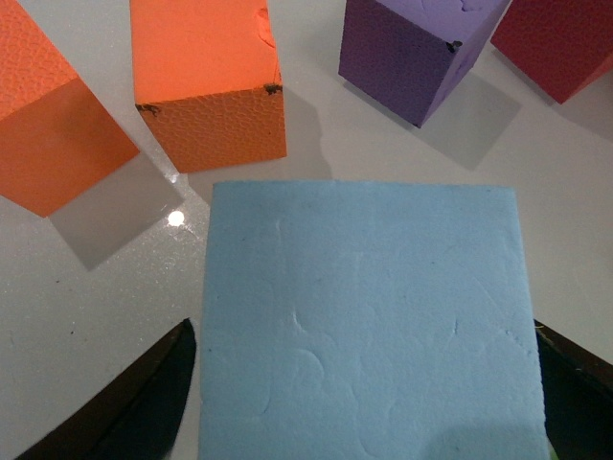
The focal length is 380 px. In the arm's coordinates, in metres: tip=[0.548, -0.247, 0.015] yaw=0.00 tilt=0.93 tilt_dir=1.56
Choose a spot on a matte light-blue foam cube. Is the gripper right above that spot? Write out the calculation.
Matte light-blue foam cube: pixel (364, 325)
Spot straight below the gripper: (339, 316)
Offset right in the picture ≈ 0.000 m
Offset up in the picture ≈ -0.009 m
Picture right, in the arm's axes = (cos(yaw), sin(yaw)) = (cos(0.00), sin(0.00)) = (1.000, 0.000)
Picture up, in the arm's axes = (-sin(yaw), cos(yaw)) = (0.000, 1.000)
Move = offset right * picture right + offset up * picture up = 0.000 * (1.000, 0.000) + (-0.009) * (0.000, 1.000) = (0.000, -0.009) m
Goal = tip + move = (0.548, -0.247) + (0.000, -0.009) = (0.548, -0.256) m
Length of the move = sqrt(0.000^2 + (-0.009)^2) = 0.009 m
Lined up (within 0.02 m)? 0.009 < 0.02, so yes
